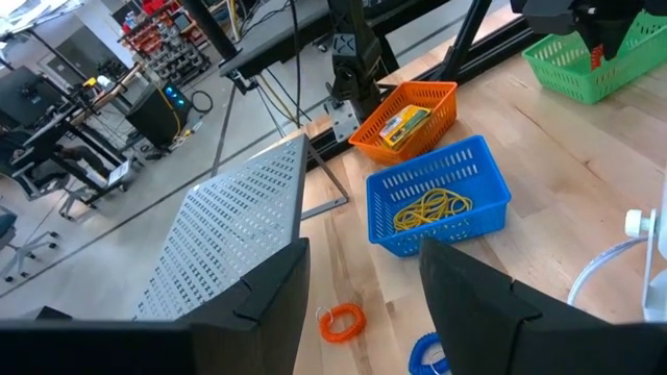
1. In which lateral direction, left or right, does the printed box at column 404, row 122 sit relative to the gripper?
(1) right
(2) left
(1) right
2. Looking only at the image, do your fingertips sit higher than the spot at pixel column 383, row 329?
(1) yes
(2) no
(1) yes
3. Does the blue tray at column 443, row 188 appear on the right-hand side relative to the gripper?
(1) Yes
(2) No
(1) Yes
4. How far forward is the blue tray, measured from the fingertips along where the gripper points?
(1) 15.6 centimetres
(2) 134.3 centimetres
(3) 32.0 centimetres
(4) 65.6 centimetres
(3) 32.0 centimetres
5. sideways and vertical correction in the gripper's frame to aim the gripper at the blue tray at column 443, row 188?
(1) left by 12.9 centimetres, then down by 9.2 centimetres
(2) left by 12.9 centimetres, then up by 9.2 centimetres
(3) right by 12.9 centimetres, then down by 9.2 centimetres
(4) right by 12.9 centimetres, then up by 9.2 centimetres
(3) right by 12.9 centimetres, then down by 9.2 centimetres
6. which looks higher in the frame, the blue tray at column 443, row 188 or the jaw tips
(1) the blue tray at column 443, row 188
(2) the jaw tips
(1) the blue tray at column 443, row 188
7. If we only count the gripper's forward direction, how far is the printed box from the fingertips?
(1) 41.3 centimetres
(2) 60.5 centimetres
(1) 41.3 centimetres
